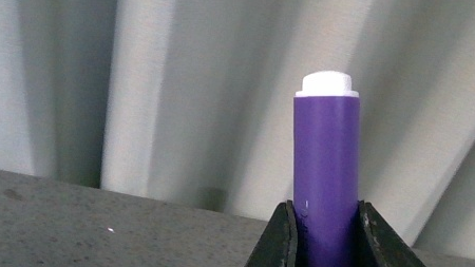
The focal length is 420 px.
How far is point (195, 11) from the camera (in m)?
0.305
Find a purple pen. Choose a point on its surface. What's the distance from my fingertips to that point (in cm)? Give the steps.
Where the fingertips would meet: at (319, 219), depth ≈ 10.2 cm
Purple pen: at (326, 102), depth ≈ 8.9 cm
Ahead = object depth − fingertip depth = 8.9 − 10.2 = -1.3 cm
Right of the fingertips ≈ 0.0 cm
Down from the fingertips ≈ -2.7 cm
Total distance = √(ahead² + right² + down²) = √((-1.3)² + 0.0² + (-2.7)²) = 3.0 cm
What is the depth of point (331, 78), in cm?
9.2
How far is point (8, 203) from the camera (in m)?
0.344
